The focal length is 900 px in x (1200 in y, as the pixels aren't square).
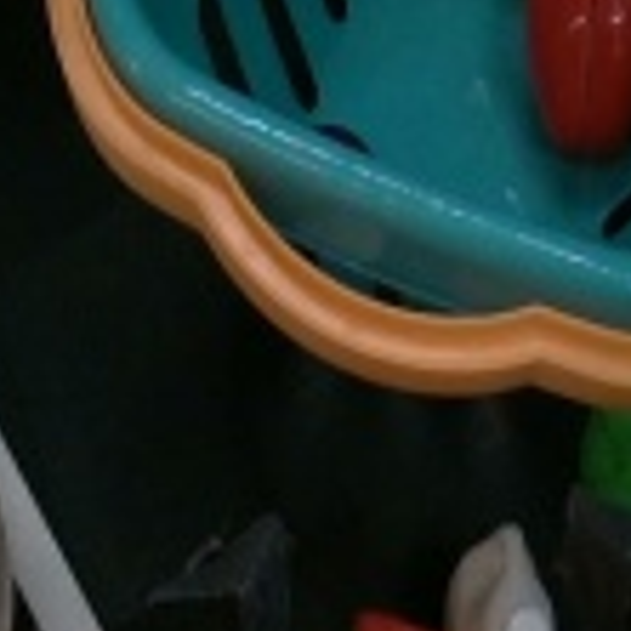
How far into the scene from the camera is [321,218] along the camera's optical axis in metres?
0.213

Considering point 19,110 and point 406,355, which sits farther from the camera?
point 19,110

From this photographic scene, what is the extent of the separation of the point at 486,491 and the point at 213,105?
0.160 meters

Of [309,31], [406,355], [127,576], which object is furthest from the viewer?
[309,31]

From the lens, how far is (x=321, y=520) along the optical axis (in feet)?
1.032

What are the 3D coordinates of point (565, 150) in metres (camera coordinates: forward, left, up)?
(0.336, -0.094, 0.046)

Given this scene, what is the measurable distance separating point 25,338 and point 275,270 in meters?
0.175

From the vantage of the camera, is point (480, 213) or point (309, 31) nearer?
point (480, 213)

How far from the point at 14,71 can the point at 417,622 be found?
239 mm

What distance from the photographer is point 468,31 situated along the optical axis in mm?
373

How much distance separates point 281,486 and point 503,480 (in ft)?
0.262

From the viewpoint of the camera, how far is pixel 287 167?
0.677 feet

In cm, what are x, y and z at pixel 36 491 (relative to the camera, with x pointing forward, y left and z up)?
(32.3, 9.9, -4.7)

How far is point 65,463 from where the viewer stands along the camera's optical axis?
0.327m

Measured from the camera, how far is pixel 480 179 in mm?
350

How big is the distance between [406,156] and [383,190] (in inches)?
6.05

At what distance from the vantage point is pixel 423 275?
213 millimetres

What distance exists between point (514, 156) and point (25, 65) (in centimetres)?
20.4

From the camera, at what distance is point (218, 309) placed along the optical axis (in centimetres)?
34.6

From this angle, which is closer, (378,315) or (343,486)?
(378,315)

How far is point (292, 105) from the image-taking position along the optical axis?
0.342m

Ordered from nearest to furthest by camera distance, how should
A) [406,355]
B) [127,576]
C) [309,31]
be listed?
[406,355]
[127,576]
[309,31]

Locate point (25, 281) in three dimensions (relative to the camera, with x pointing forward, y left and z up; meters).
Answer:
(0.355, 0.111, 0.009)
